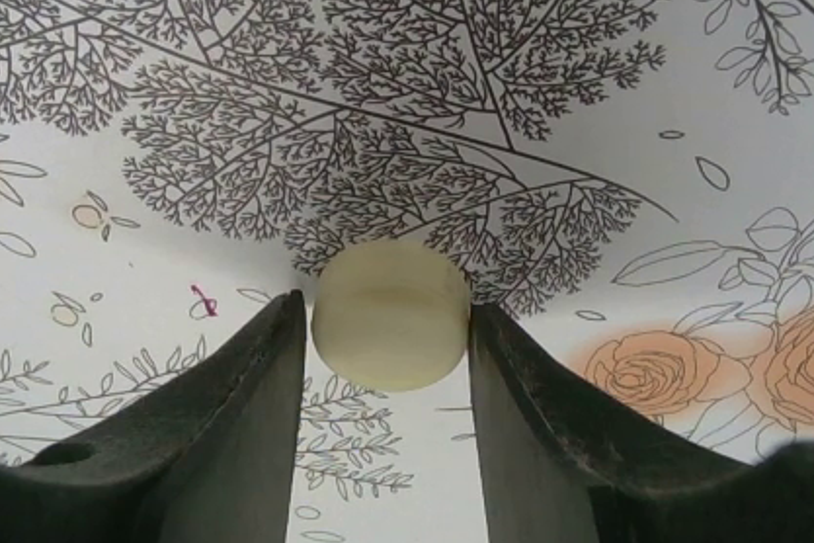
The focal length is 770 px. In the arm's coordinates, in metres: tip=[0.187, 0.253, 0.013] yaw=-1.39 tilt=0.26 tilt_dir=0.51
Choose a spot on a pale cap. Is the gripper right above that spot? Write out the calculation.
Pale cap: at (389, 317)
Where the gripper would land: (385, 314)
Offset right in the picture ≈ 0.002 m
Offset up in the picture ≈ 0.009 m
Picture right, in the arm's axes = (cos(yaw), sin(yaw)) = (cos(-1.39), sin(-1.39)) = (0.180, -0.984)
Picture up, in the arm's axes = (-sin(yaw), cos(yaw)) = (0.984, 0.180)
Move = offset right × picture right + offset up × picture up = 0.002 × (0.180, -0.984) + 0.009 × (0.984, 0.180) = (0.009, 0.000) m
Goal = tip + move = (0.187, 0.253) + (0.009, 0.000) = (0.196, 0.253) m
Distance to move = √(0.009² + 0.000²) = 0.009 m
Lined up (within 0.02 m)? 0.009 < 0.02, so yes
